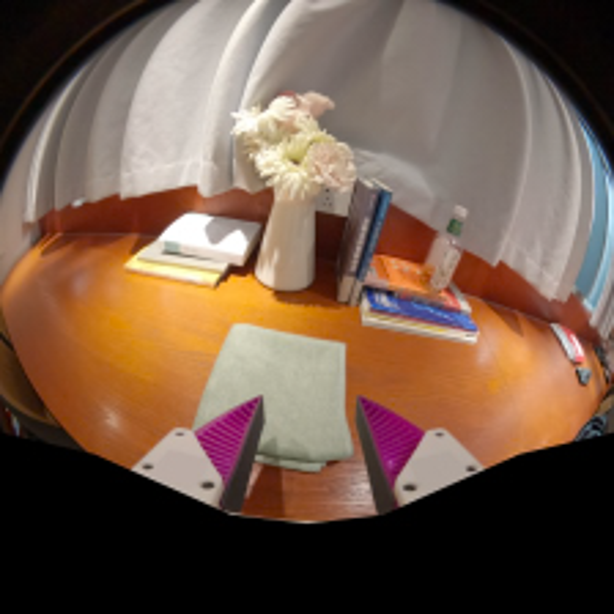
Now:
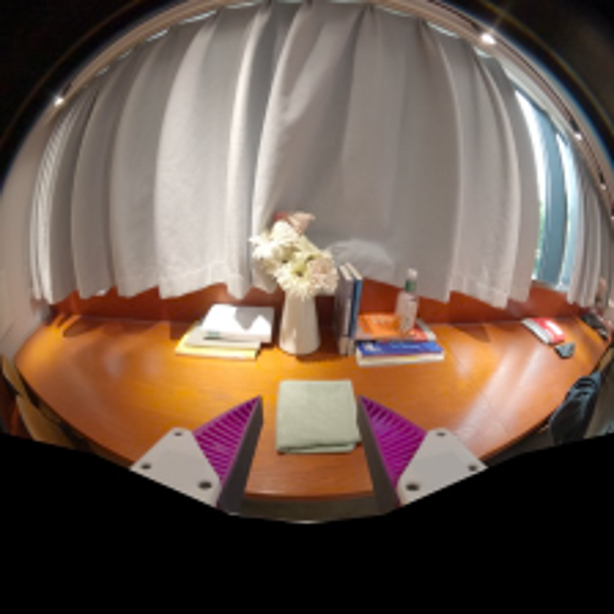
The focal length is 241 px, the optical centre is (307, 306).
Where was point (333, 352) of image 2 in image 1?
[328, 296]
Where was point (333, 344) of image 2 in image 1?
[331, 285]
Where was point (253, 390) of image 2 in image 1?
[198, 331]
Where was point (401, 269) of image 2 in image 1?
[443, 208]
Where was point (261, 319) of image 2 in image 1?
[239, 234]
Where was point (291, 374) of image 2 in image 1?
[258, 316]
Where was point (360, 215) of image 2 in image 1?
[398, 124]
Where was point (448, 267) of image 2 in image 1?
[505, 219]
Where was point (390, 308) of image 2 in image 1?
[419, 256]
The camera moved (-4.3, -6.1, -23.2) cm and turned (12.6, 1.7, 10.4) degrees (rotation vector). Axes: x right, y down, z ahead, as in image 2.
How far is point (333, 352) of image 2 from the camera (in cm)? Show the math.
Match in image 1: (328, 296)
Lens distortion: small
With the camera's turn undone = (328, 296) rotated by (-12.6, -1.7, -10.4) degrees = (324, 346)
Parallax in x = 324 - 333 = -9 px, too small to triangulate
Depth: about 74.0 cm
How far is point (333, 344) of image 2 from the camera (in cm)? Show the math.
Match in image 1: (331, 285)
Lens distortion: small
With the camera's turn undone = (331, 285) rotated by (-12.6, -1.7, -10.4) degrees = (325, 335)
Parallax in y = 335 - 344 = -9 px, too small to triangulate
Depth: about 77.9 cm
